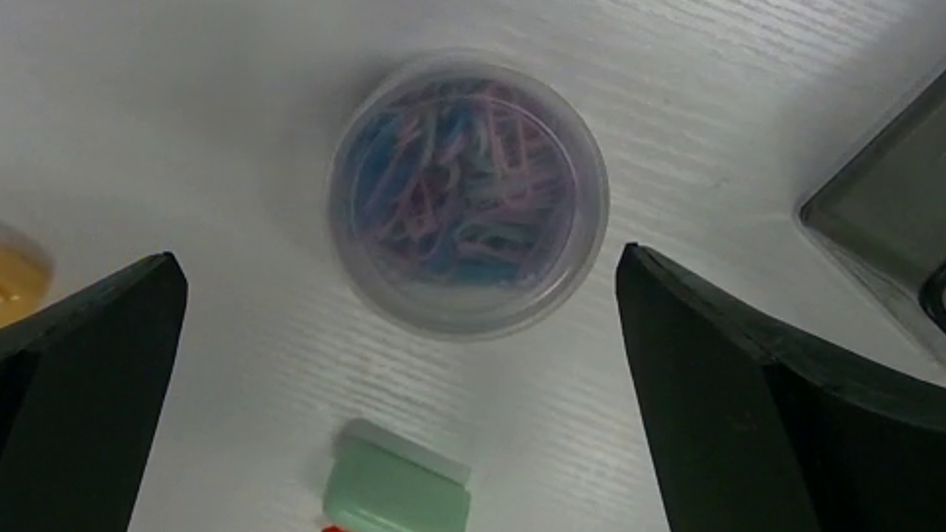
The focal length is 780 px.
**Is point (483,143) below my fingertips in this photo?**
No

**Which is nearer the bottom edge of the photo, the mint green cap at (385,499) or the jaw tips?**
The mint green cap at (385,499)

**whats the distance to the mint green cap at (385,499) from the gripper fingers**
Approximately 3.9 in

